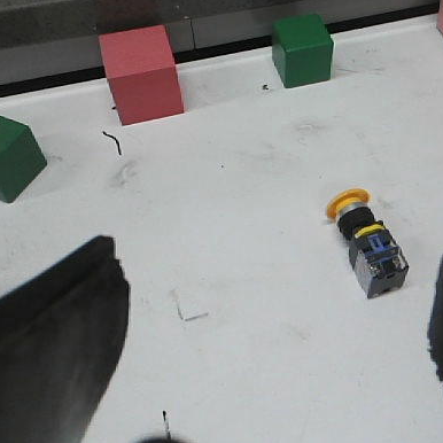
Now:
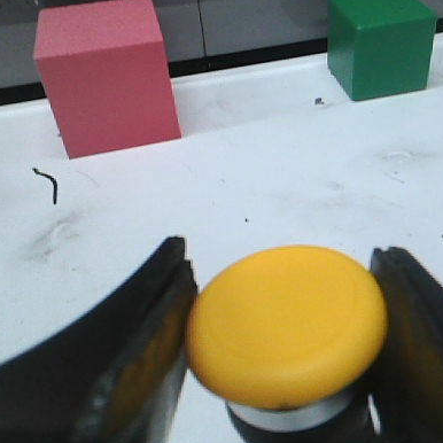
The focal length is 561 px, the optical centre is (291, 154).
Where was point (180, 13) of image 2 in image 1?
[179, 24]
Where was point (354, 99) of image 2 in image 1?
[286, 86]
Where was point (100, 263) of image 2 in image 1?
[150, 189]
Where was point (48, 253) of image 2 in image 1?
[123, 183]
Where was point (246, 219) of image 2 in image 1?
[222, 166]
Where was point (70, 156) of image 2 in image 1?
[123, 124]
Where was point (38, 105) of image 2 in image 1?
[96, 84]
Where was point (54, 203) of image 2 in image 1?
[120, 154]
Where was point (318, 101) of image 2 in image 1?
[264, 87]
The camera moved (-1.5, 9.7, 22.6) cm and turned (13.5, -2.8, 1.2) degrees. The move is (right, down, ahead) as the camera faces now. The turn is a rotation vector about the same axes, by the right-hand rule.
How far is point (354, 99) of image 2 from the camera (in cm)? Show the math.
In image 1: (286, 86)
Lens distortion: small
Corrected for the turn = (286, 86) rotated by (-13.5, 2.8, -1.2) degrees = (314, 219)
Disparity in y = 219 - 99 = 120 px
Pixels from centre = 219 - 154 = 65 px
Depth = (focal length × move down - pixels from centre × move ahead) / disparity = (561 × 9.7 - 65 × 22.6) / 120 = (5441.7 - 1469) / 120 = 3972.7 / 120 = 33.1 cm
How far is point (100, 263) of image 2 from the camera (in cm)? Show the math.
In image 1: (150, 189)
Lens distortion: small
Corrected for the turn = (150, 189) rotated by (-13.5, 2.8, -1.2) degrees = (176, 328)
Disparity in x = 176 - 100 = 76 px
Pixels from centre = 176 - 291 = -115 px
Depth = (focal length × move right - pixels from centre × move ahead) / disparity = (561 × (-1.5) - (-115) × 22.6) / 76 = (-841.5 - (-2599)) / 76 = 1757.5 / 76 = 23.1 cm
